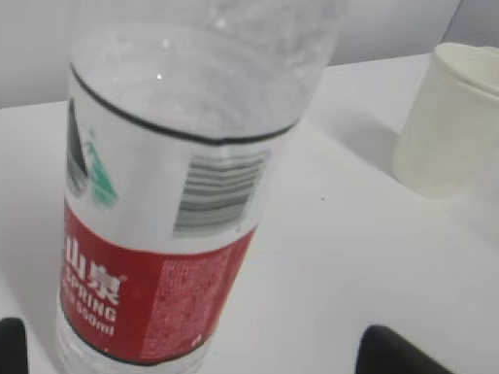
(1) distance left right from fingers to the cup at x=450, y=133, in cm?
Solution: Right 16.7 centimeters.
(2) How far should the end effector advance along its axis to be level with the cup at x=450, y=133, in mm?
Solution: About 212 millimeters.
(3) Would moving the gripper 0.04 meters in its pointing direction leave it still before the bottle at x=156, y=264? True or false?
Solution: False.
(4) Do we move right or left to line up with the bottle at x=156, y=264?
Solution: Left.
